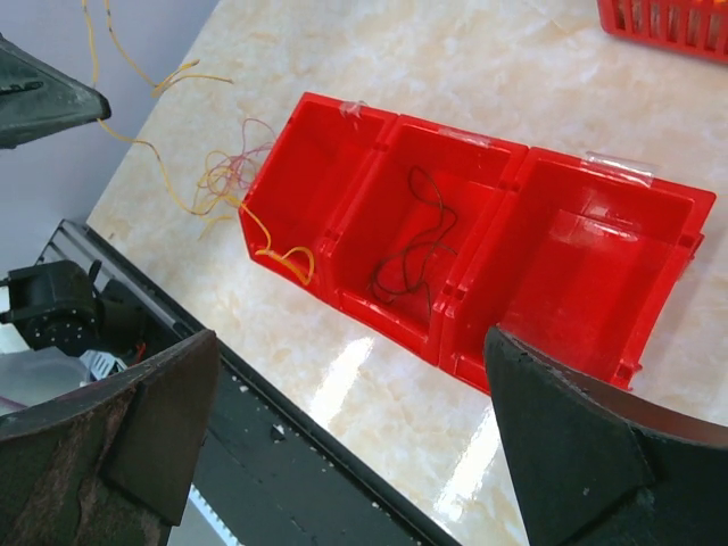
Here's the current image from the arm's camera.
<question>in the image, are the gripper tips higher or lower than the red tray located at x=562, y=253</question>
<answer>lower</answer>
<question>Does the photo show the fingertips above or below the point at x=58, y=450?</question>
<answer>above</answer>
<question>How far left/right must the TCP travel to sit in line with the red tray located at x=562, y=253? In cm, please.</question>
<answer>16.9 right</answer>
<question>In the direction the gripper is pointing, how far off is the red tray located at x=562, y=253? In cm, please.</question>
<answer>17.2</answer>
